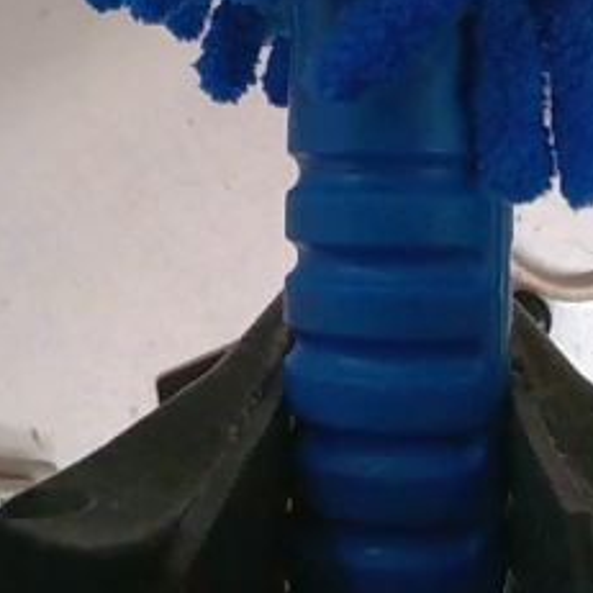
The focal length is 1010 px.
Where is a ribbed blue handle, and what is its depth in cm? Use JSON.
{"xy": [396, 291], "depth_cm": 10.6}
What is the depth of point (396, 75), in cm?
10.2
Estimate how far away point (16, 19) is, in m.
0.522
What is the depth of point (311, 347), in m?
0.110
